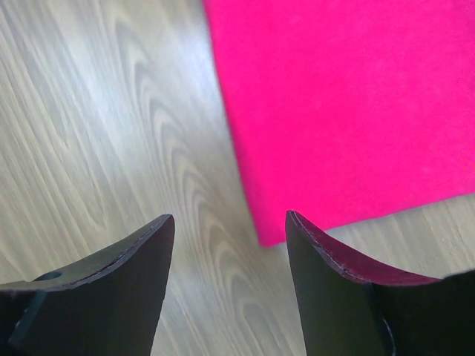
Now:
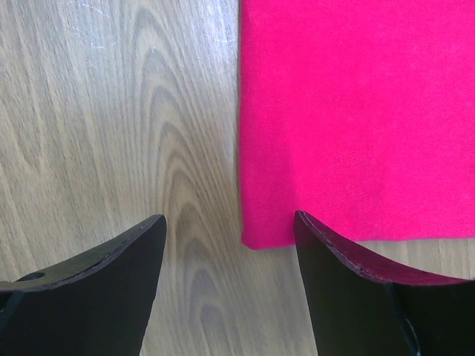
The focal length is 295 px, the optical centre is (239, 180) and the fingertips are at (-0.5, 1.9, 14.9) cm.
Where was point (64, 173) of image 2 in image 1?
[122, 225]
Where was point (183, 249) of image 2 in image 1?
[218, 262]
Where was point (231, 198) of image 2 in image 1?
[244, 214]
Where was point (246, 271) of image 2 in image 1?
[271, 269]
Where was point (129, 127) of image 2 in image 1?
[160, 181]
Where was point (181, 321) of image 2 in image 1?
[230, 321]
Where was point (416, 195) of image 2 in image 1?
[384, 177]
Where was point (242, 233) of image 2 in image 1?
[258, 238]
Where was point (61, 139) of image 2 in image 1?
[115, 200]
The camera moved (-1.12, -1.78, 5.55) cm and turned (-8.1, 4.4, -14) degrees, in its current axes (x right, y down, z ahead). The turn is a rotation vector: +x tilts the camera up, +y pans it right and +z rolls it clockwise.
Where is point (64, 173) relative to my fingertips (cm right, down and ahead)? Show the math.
Match in image 1: (122, 225)
Lens distortion: small
With the camera's turn undone = (122, 225) rotated by (8.1, -4.4, 14) degrees = (93, 151)
Disparity in x = 93 - 64 = 29 px
Pixels from centre = 93 - 239 = -146 px
Depth = (focal length * move right - pixels from centre * move ahead) / disparity = (295 * (-1.12) - (-146) * 5.55) / 29 = (-330.4 - (-810.3)) / 29 = 479.9 / 29 = 16.5 cm
Right of the camera = (x - centre x) * depth / focal length = (64 - 239) * 16.5 / 295 = -9.8 cm
Down from the camera = (y - centre y) * depth / focal length = (173 - 180) * 16.5 / 295 = -0.4 cm
Offset = (right, down, depth) - fingertips = (-9.8, -0.4, 16.5) - (-0.5, 1.9, 14.9) = (-9.3, -2.3, 1.6) cm
If I closed now, would that point be between the fingertips? no
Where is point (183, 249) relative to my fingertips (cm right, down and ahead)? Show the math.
Match in image 1: (218, 262)
Lens distortion: small
With the camera's turn undone = (218, 262) rotated by (8.1, -4.4, 14) degrees = (182, 209)
Disparity in y = 209 - 249 = -40 px
Pixels from centre = 209 - 180 = 29 px
Depth = (focal length * move down - pixels from centre * move ahead) / disparity = (295 * (-1.78) - 29 * 5.55) / (-40) = (-525.1 - 160.95) / (-40) = -686.05 / (-40) = 17.2 cm
Right of the camera = (x - centre x) * depth / focal length = (183 - 239) * 17.2 / 295 = -3.3 cm
Down from the camera = (y - centre y) * depth / focal length = (249 - 180) * 17.2 / 295 = 4.0 cm
Offset = (right, down, depth) - fingertips = (-3.3, 4.0, 17.2) - (-0.5, 1.9, 14.9) = (-2.8, 2.1, 2.3) cm
If I closed now, would that point be between the fingertips? no
